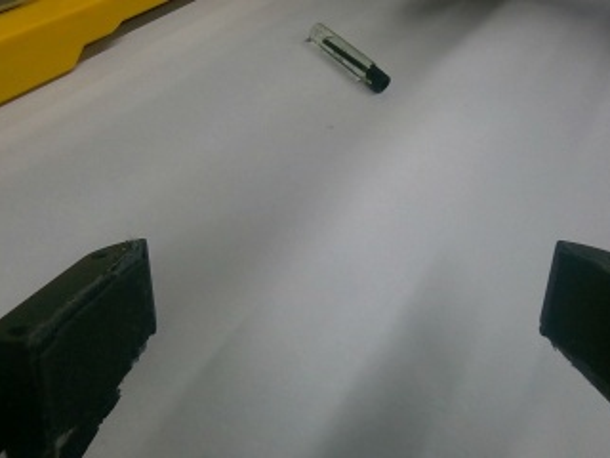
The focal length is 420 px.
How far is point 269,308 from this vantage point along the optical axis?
13.4 centimetres

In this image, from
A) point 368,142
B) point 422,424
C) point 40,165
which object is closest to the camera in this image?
point 422,424

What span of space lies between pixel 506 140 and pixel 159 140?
157 millimetres

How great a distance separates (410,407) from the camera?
12.1 centimetres

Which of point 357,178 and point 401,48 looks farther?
point 401,48

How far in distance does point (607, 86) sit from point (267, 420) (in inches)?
10.00

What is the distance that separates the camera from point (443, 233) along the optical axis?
6.24 inches

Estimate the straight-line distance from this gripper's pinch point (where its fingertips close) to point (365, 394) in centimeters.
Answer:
4.3

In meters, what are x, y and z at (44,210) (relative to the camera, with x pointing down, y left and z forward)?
(-0.006, 0.090, 0.144)

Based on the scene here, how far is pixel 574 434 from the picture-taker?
12.2 cm

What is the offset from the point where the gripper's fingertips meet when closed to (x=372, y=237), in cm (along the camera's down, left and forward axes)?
(-0.4, -1.4, 4.0)

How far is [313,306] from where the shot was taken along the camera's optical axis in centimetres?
13.6

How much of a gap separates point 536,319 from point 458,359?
0.035 meters

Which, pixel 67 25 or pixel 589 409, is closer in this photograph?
pixel 589 409

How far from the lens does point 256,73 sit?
0.200m

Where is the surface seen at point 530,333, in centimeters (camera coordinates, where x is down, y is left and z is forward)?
(3.5, -7.7, 13.9)

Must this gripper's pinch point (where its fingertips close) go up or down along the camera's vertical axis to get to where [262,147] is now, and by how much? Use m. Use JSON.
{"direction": "up", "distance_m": 0.041}

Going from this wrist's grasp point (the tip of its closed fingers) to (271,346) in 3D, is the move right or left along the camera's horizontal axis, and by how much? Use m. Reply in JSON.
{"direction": "left", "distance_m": 0.021}

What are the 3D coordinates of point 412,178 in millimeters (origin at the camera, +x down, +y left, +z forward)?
(-21, -45, 173)

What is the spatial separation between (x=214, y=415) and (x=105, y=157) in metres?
0.105

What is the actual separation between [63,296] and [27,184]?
0.107m

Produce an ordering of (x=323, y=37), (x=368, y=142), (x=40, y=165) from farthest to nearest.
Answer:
(x=323, y=37)
(x=368, y=142)
(x=40, y=165)

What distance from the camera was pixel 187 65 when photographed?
19.7 cm

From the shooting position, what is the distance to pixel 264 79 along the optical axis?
0.198 meters

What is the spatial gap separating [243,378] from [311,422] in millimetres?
23

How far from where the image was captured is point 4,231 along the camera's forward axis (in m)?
0.138

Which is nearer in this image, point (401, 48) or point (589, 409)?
point (589, 409)
